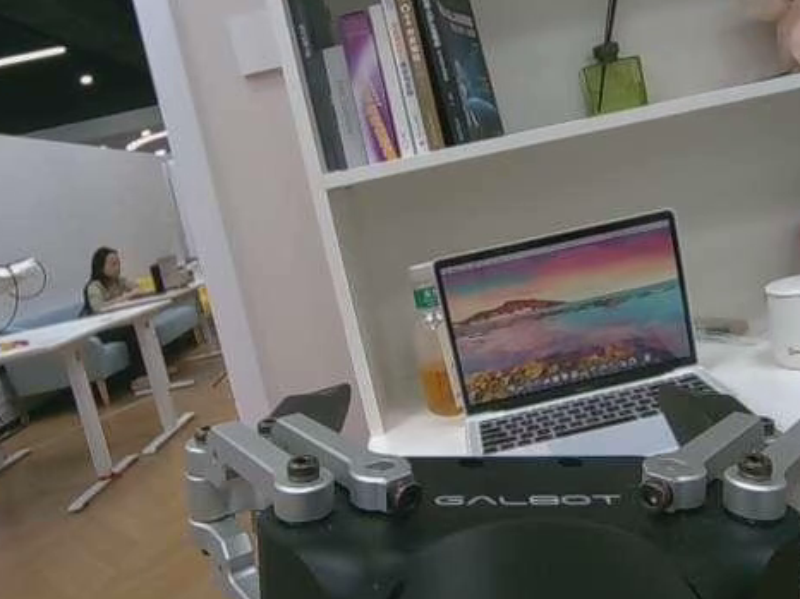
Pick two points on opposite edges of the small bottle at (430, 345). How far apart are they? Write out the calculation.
Physical size ≈ 20.1 cm
Edge pixels: (417, 266), (443, 415)
Size in the image = √((443 - 417)² + (415 - 266)²) = 151 px
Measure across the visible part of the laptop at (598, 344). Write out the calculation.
Physical size ≈ 29.9 cm
Edge pixels: (456, 375), (691, 325)
Size in the image = √((691 - 456)² + (375 - 325)²) = 240 px
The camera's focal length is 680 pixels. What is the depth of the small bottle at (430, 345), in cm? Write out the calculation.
Distance from the camera = focal length × physical size / size in the image = 680 × 20.1 / 151 = 90.5 cm
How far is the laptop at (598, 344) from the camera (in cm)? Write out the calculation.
Distance from the camera = focal length × physical size / size in the image = 680 × 29.9 / 240 = 84.7 cm
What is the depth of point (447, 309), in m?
0.82
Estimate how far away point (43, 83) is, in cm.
433.3
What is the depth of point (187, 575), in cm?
216.9
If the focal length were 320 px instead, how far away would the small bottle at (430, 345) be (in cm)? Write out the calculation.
Distance from the camera = focal length × physical size / size in the image = 320 × 20.1 / 151 = 42.6 cm
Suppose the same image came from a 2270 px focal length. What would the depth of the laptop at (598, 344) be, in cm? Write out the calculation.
Distance from the camera = focal length × physical size / size in the image = 2270 × 29.9 / 240 = 282.8 cm
